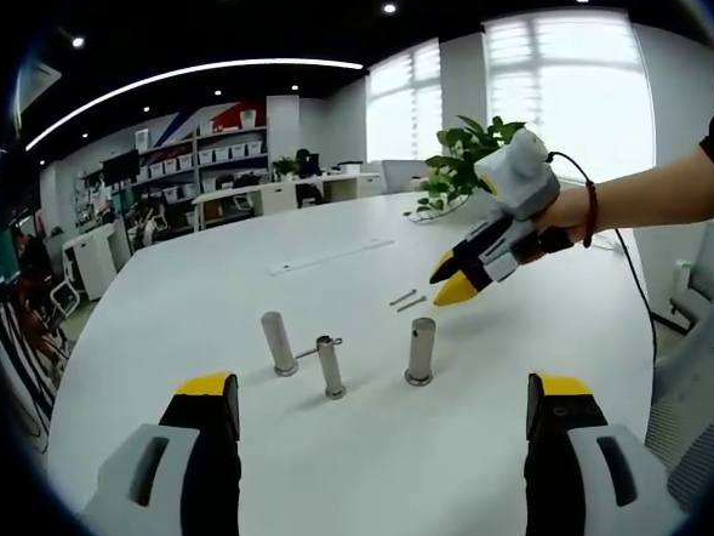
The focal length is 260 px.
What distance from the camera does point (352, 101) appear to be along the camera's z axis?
436.1 cm

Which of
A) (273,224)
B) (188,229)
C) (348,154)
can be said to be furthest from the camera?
(348,154)

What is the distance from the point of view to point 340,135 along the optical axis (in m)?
4.987

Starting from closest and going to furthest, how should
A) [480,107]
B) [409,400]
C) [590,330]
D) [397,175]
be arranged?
[409,400] < [590,330] < [397,175] < [480,107]

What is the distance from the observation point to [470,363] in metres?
0.228

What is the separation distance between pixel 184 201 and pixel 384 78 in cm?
424.3

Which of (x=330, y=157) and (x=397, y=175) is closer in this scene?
(x=397, y=175)

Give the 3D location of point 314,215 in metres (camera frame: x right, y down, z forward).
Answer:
(-0.159, -0.194, 0.932)

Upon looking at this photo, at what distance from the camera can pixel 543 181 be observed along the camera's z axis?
0.579 ft

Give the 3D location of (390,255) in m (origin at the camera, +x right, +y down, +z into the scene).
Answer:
(0.068, -0.026, 0.515)

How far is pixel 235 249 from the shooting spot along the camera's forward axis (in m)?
0.616

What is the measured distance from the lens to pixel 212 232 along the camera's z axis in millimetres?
827

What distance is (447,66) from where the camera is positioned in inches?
90.09

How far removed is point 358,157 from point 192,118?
3717mm

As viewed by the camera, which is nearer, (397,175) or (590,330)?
(590,330)

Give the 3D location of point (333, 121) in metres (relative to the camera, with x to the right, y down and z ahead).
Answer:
(-0.570, -3.256, 5.078)

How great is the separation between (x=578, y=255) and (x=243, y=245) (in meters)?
0.871

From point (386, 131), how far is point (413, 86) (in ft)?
3.114

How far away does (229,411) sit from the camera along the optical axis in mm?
77

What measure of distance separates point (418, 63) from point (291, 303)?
4001mm

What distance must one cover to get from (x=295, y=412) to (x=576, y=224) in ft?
1.036

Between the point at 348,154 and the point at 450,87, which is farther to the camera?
the point at 348,154

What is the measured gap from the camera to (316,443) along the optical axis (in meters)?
0.163
